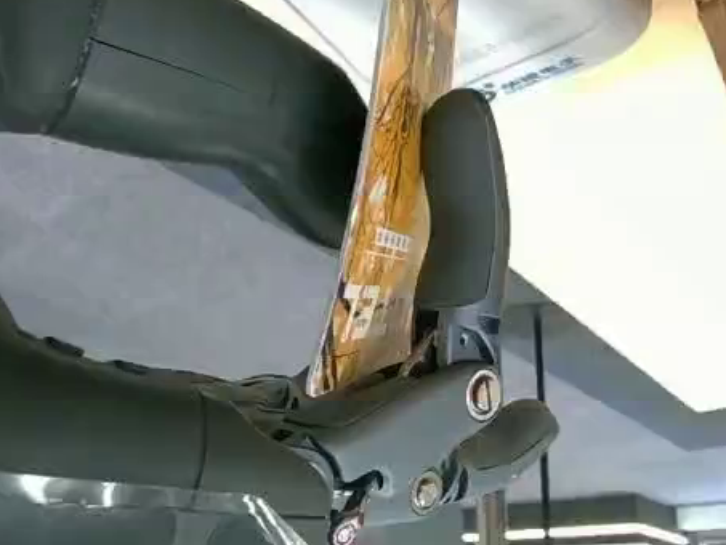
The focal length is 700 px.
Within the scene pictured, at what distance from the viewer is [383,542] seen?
1.028m

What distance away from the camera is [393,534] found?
3.402 ft

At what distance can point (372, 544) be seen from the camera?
3.367 feet

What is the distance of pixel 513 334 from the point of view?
2.406m
